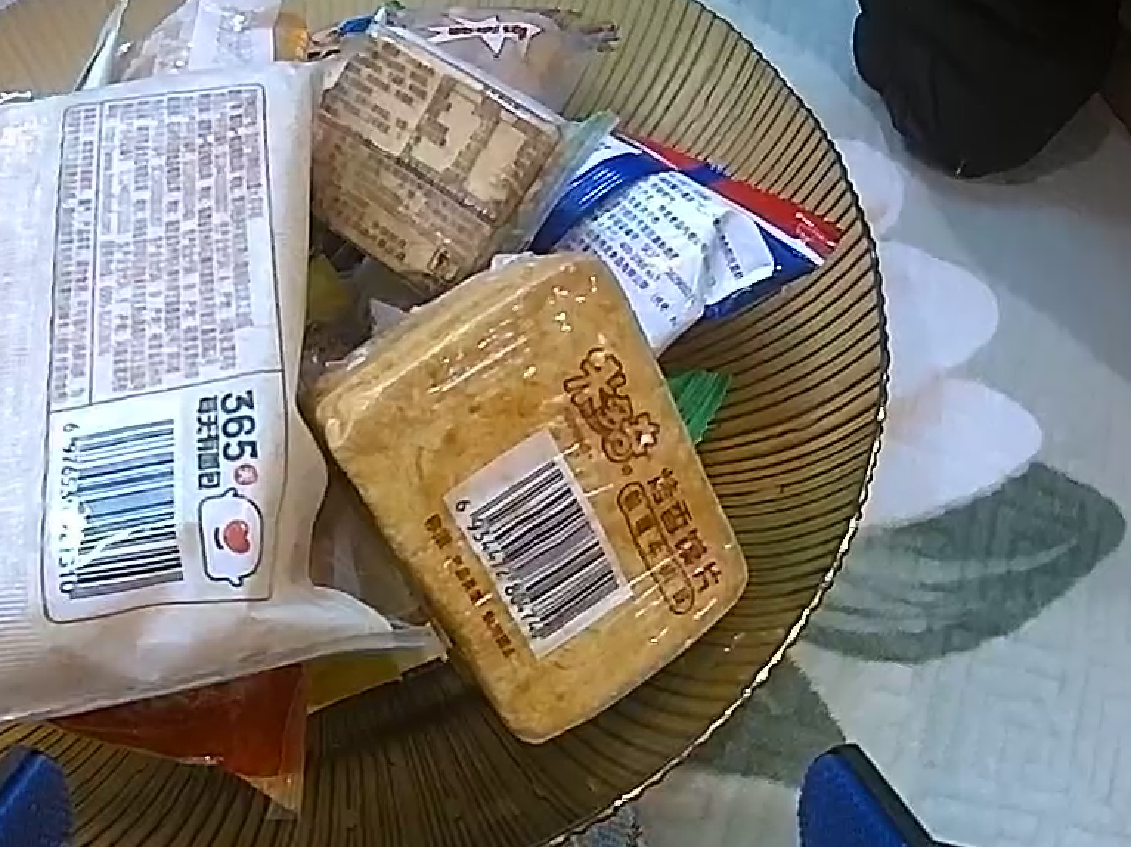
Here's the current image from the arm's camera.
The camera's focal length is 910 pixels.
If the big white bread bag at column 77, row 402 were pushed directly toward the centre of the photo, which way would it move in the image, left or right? right
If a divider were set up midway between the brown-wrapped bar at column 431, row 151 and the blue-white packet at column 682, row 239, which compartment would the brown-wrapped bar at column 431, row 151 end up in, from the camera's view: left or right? left
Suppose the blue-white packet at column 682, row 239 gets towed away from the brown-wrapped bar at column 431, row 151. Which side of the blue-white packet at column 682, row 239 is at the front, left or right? right
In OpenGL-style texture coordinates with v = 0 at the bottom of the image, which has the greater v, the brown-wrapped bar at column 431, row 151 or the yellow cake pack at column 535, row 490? the brown-wrapped bar
